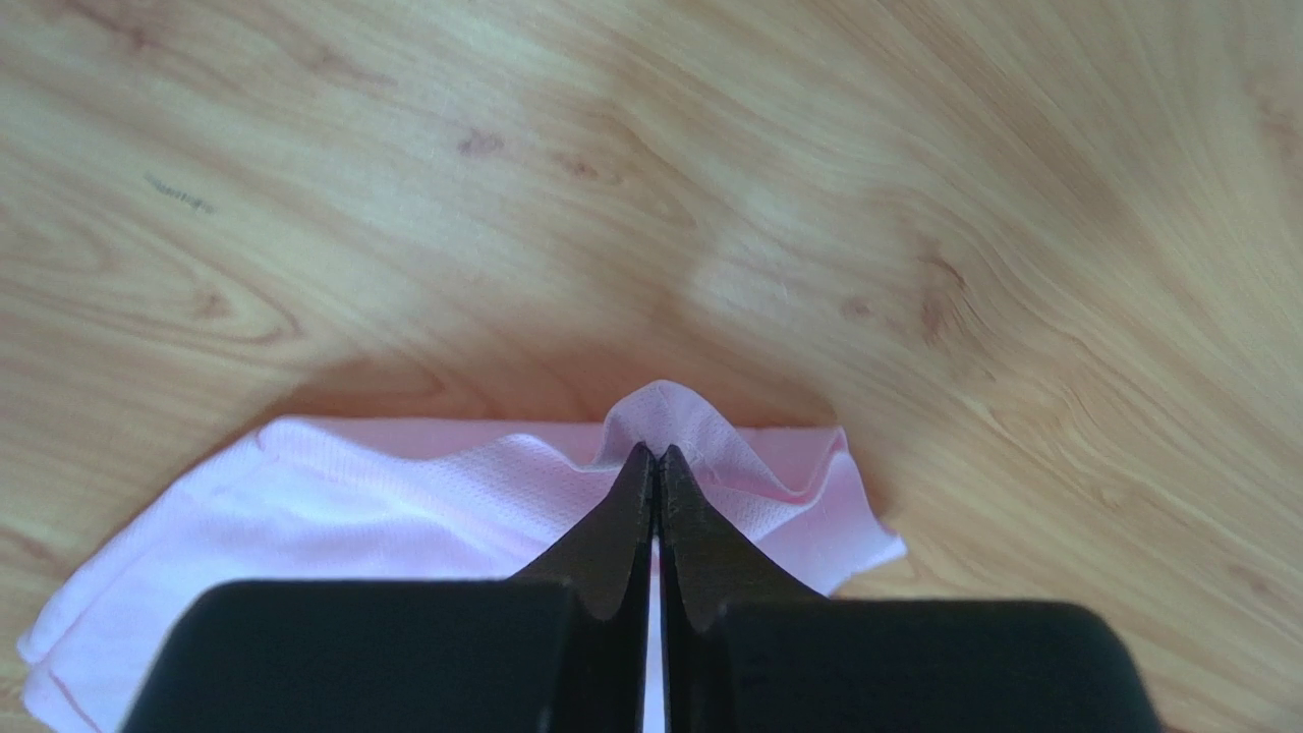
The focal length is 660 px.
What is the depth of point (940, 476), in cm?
19.9
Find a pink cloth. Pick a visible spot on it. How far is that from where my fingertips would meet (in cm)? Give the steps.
Where the fingertips would meet: at (657, 457), depth ≈ 14.9 cm
Pink cloth: at (432, 500), depth ≈ 18.6 cm
Ahead = object depth - fingertip depth = 18.6 - 14.9 = 3.7 cm
Right of the fingertips ≈ -6.4 cm
Down from the fingertips ≈ 1.7 cm
Straight-line distance = √(ahead² + right² + down²) = √(3.7² + (-6.4)² + 1.7²) = 7.6 cm
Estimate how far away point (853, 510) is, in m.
0.20
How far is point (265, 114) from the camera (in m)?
0.13
